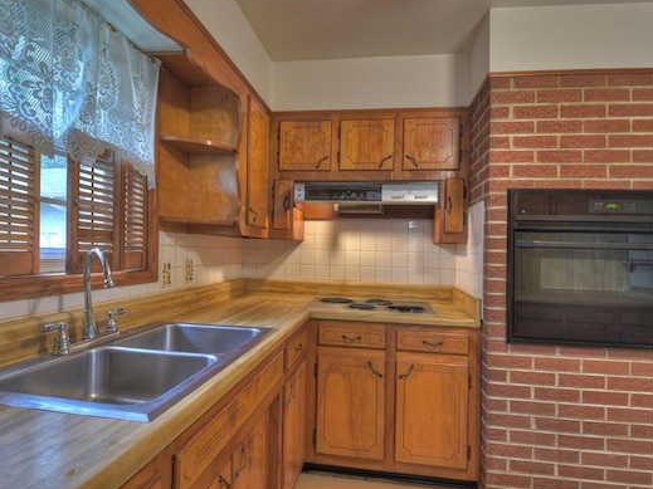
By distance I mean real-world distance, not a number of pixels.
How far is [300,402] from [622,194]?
74.8 inches

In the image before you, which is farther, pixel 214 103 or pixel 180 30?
pixel 214 103

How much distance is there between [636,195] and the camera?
1634mm

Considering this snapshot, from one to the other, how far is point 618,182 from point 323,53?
5.91 feet

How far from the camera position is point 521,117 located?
1.71 metres

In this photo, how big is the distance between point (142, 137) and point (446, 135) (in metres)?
1.69

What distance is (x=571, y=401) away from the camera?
168 cm

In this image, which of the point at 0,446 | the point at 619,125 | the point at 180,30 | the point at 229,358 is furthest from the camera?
the point at 619,125

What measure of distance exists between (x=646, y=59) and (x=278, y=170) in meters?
2.02

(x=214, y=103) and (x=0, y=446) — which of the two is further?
(x=214, y=103)

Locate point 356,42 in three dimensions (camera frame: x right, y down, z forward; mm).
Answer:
(184, -1232, 2104)

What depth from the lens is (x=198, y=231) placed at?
1993 mm

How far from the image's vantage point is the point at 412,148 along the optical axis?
220 centimetres

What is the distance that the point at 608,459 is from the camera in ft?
5.44

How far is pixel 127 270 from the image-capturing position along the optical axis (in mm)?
1545

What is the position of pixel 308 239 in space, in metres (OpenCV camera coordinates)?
(-0.13, -0.04, 2.61)

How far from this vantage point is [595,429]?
1.66 m

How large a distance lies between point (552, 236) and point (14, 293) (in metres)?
2.15

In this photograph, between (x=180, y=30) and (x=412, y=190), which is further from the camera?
(x=412, y=190)

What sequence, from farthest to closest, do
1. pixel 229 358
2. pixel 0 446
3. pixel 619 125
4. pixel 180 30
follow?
pixel 619 125 > pixel 180 30 > pixel 229 358 > pixel 0 446

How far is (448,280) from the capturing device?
7.98 ft

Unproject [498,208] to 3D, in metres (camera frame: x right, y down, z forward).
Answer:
(0.86, -0.18, 1.73)

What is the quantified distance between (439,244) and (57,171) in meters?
2.12
